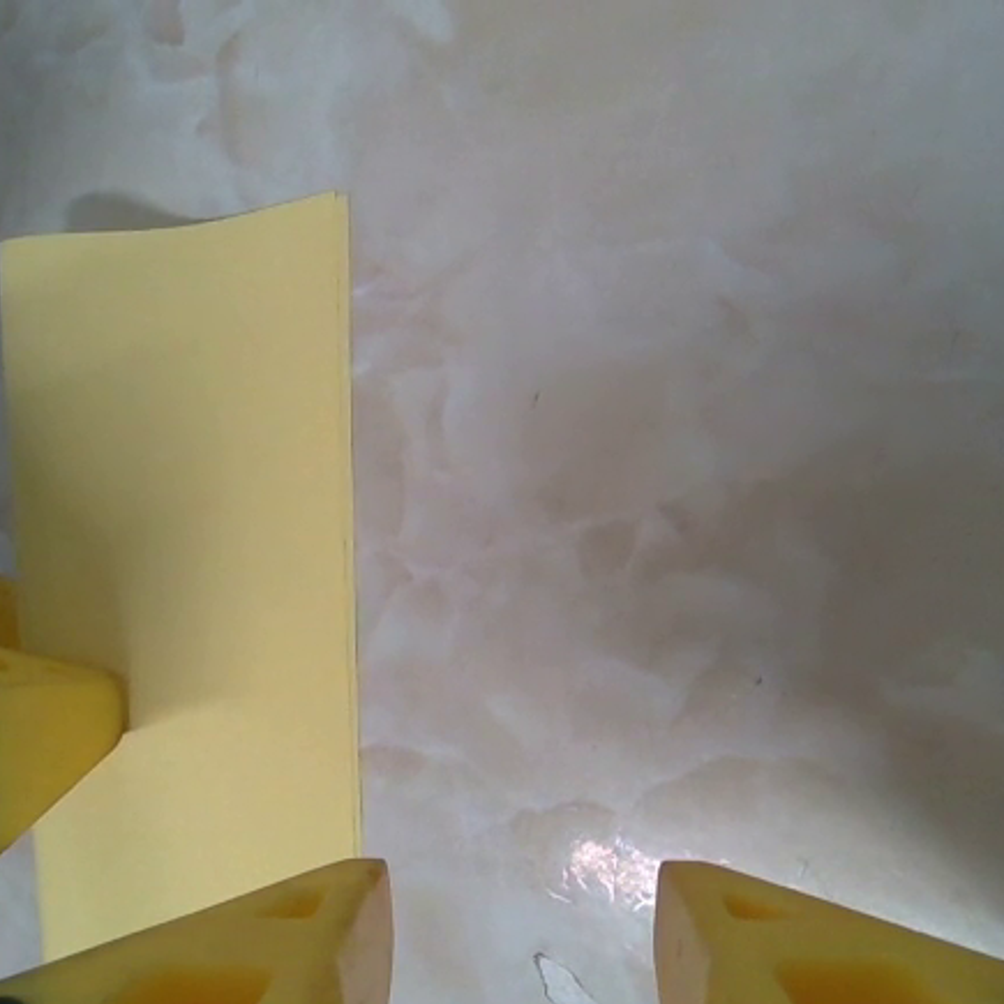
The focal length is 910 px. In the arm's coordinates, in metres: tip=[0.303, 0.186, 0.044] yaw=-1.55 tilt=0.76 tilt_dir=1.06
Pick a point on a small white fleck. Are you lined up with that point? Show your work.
Small white fleck: pixel (578, 995)
Going straight down, the gripper lands at: (689, 811)
Offset right in the picture ≈ -0.018 m
Offset up in the picture ≈ -0.033 m
Picture right, in the arm's axes = (cos(yaw), sin(yaw)) = (cos(-1.55), sin(-1.55)) = (0.021, -1.000)
Picture up, in the arm's axes = (-sin(yaw), cos(yaw)) = (1.000, 0.021)
Move = offset right × picture right + offset up × picture up = -0.018 × (0.021, -1.000) + (-0.033) × (1.000, 0.021) = (-0.033, 0.017) m
Goal = tip + move = (0.303, 0.186) + (-0.033, 0.017) = (0.270, 0.203) m
Distance to move = √((-0.033)² + 0.017²) = 0.037 m
Lined up (within 0.02 m)? 0.037 ≥ 0.02, so no
